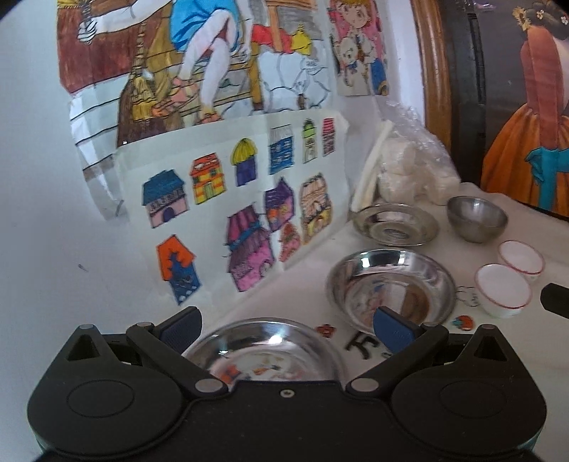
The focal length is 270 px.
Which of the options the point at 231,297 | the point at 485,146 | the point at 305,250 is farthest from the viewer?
the point at 485,146

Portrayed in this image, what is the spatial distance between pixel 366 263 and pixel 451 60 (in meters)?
0.793

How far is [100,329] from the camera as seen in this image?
218 mm

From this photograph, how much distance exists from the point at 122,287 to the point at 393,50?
2.563ft

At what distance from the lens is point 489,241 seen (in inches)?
15.54

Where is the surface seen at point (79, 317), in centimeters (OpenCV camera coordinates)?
(-20.6, 7.2, 19.7)

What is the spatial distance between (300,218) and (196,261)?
18.5cm

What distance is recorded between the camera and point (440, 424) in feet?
0.130

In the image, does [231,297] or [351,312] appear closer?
[351,312]

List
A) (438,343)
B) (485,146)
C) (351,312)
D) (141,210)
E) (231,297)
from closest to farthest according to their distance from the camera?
(438,343) → (141,210) → (351,312) → (231,297) → (485,146)

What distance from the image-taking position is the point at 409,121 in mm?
464

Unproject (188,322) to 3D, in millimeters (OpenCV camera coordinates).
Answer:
(-48, 37, 119)

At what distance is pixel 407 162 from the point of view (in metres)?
0.487

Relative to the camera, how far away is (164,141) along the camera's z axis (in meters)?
0.225

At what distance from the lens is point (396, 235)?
1.494ft

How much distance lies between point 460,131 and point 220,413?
101.0 centimetres

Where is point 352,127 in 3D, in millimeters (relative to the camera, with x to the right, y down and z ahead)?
(125, -226, 465)

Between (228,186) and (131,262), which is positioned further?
(228,186)

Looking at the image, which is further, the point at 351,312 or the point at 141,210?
the point at 351,312

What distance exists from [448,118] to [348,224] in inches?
17.47

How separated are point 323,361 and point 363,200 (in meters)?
0.371

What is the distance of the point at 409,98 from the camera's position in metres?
0.606

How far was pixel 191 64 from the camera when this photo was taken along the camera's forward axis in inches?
8.45
